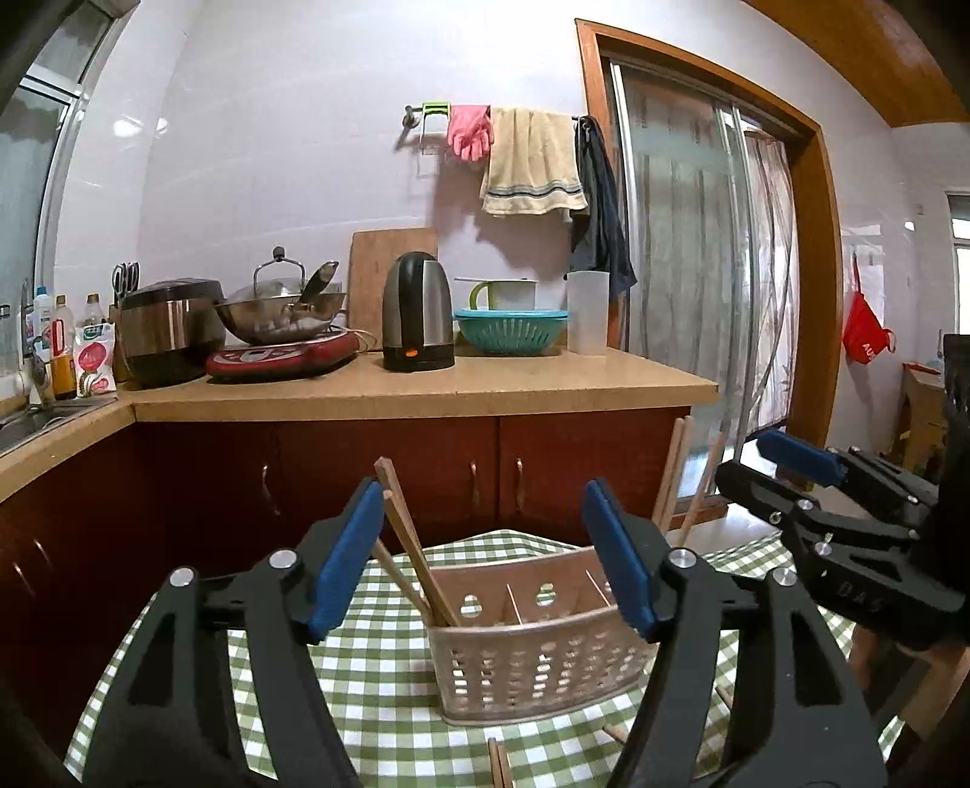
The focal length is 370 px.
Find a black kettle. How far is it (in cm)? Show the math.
Location: (419, 312)
Opposite edges: (381, 312), (451, 311)
Size in the image = sqrt((451 - 381)^2 + (312 - 311)^2) = 70 px
Physical size ≈ 14.1 cm
Depth = focal length * physical size / size in the image = 370 * 14.1 / 70 = 74.5 cm
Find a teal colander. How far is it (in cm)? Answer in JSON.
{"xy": [513, 330], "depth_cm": 84.6}
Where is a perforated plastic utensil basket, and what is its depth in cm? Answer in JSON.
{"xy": [534, 655], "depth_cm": 19.6}
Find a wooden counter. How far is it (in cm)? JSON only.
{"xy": [425, 388], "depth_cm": 58.9}
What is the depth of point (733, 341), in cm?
139.1
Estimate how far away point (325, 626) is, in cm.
6.6
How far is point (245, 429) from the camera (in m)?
0.54
